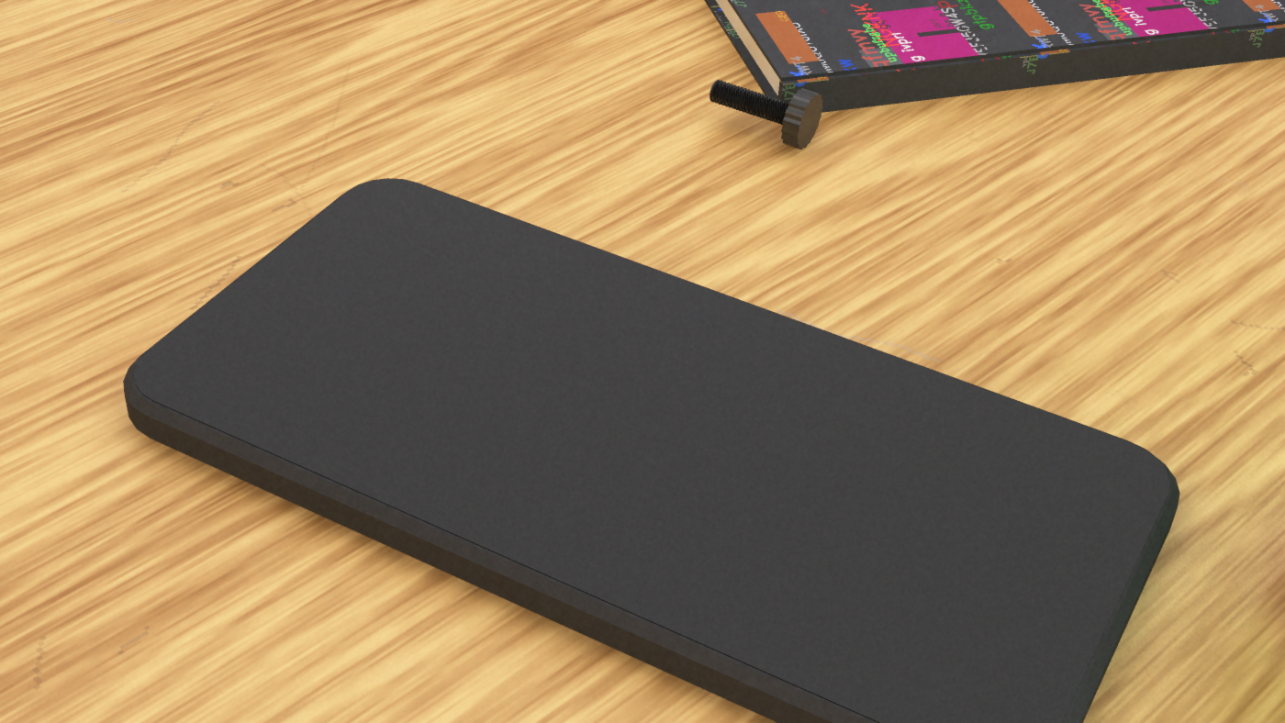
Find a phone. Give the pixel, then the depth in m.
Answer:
[668, 466], 0.274 m

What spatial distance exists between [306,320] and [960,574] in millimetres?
118

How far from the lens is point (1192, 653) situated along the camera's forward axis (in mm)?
260

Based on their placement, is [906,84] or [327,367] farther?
[906,84]

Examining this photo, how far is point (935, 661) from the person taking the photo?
0.246 m

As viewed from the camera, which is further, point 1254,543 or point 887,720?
point 1254,543

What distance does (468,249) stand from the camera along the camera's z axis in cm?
31.6

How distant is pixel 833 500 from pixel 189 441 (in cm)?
10.2

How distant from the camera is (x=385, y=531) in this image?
0.266 meters

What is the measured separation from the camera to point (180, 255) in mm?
325

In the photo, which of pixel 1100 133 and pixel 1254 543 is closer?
pixel 1254 543

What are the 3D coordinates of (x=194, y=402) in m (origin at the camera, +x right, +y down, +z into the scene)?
(-0.072, 0.007, 0.281)

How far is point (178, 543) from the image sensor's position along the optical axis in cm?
26.9

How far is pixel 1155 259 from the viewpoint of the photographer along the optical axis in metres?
0.337

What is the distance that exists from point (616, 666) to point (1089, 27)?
0.676 feet

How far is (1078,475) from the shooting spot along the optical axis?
0.277 metres

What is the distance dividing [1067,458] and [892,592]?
4.4cm

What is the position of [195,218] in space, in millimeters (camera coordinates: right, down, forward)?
(-85, -27, 334)
